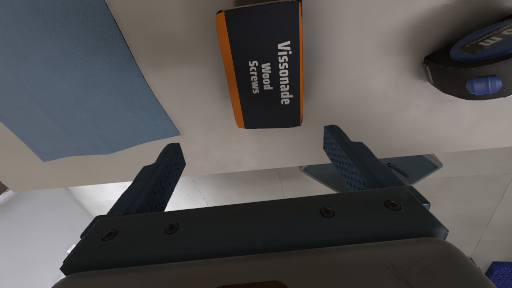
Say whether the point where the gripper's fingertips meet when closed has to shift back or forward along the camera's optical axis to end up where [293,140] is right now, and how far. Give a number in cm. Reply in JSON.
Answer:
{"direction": "forward", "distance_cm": 12.6}

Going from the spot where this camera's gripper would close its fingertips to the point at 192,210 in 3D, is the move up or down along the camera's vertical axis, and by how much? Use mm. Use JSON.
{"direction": "down", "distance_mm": 22}

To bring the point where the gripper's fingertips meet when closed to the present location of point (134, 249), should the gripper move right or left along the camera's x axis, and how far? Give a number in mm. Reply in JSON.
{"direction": "left", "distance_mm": 34}

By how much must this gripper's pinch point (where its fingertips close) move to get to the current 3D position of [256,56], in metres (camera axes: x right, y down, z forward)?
(0.003, -0.077, 0.022)

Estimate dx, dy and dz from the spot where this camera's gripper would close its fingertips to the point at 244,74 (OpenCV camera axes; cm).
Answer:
(-0.8, -6.5, 3.2)

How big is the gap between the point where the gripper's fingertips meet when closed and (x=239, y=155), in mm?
158

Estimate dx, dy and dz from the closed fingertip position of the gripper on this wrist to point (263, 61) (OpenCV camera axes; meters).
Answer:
(0.009, -0.073, 0.023)

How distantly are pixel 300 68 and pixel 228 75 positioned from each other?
6.5cm

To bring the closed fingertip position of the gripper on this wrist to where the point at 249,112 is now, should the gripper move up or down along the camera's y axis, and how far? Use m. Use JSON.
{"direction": "up", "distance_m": 0.033}

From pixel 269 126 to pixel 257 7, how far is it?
4.16 inches

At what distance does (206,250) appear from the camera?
6.2 centimetres

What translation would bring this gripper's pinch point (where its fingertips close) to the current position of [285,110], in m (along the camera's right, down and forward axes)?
(0.031, -0.034, 0.046)

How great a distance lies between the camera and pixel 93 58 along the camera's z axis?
264mm

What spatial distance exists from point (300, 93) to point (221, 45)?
0.081 metres

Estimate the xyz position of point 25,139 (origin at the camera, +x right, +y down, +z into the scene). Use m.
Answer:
(-0.397, -0.008, 0.371)

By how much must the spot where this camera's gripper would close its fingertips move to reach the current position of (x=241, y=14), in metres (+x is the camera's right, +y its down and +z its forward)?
(-0.009, -0.103, 0.005)

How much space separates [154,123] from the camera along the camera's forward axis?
30.9 centimetres

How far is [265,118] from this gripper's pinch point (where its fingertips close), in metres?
0.063

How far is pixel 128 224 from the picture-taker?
7.4 cm

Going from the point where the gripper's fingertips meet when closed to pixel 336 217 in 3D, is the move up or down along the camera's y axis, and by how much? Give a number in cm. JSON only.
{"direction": "down", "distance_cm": 2.2}
